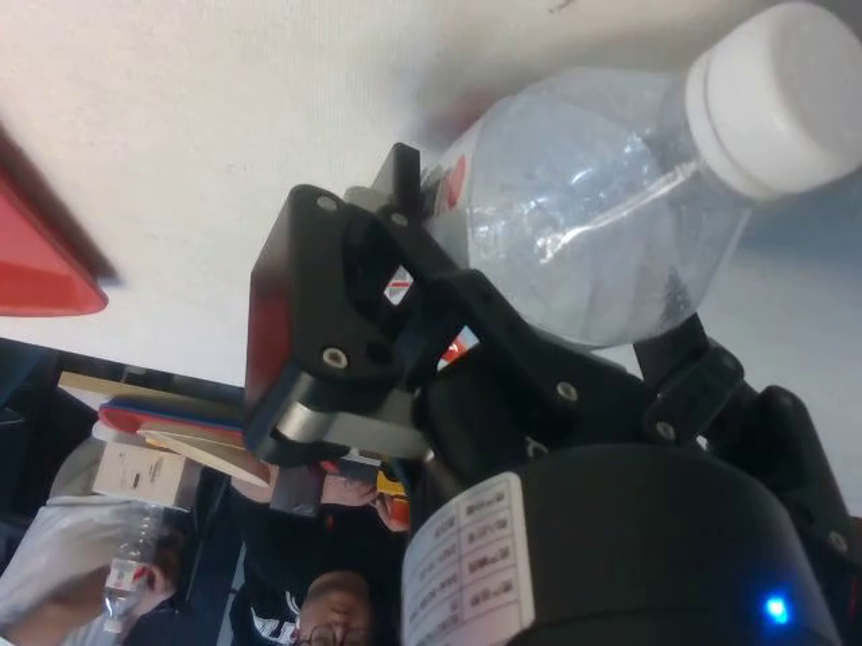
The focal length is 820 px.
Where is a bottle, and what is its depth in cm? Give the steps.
Location: (136, 552)
Edges: (112, 563), (148, 573)
Apparent size = sqrt((148 - 112)^2 + (573 - 563)^2) = 37 px
True size ≈ 6.4 cm
Depth = focal length * true size / apparent size = 820 * 6.4 / 37 = 141.8 cm
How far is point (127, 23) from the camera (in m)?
0.216
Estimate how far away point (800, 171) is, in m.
0.150
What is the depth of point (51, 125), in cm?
28.3
